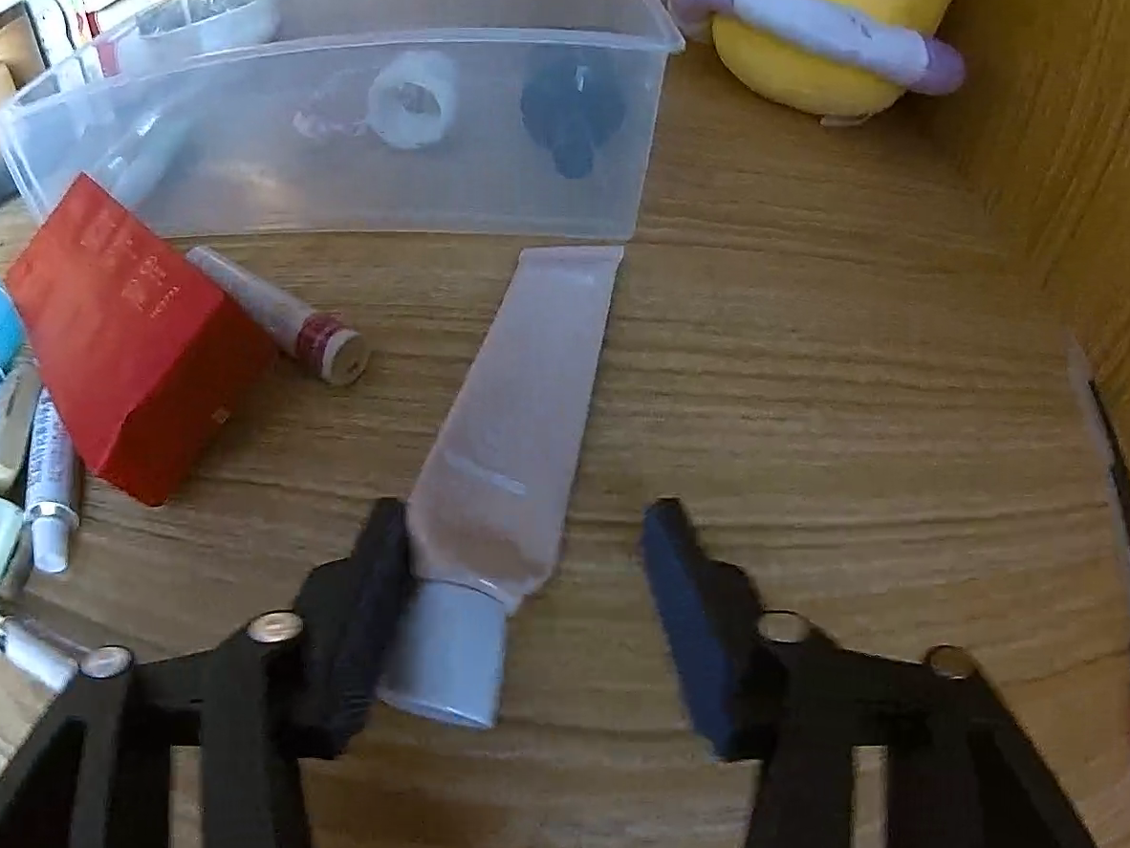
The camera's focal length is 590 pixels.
Sliding the tube over to the bin at pixel [363, 52] would move it in the image in this vertical direction: up.
To bring the bin at pixel [363, 52] to the horizontal middle of the image, push it to the right.
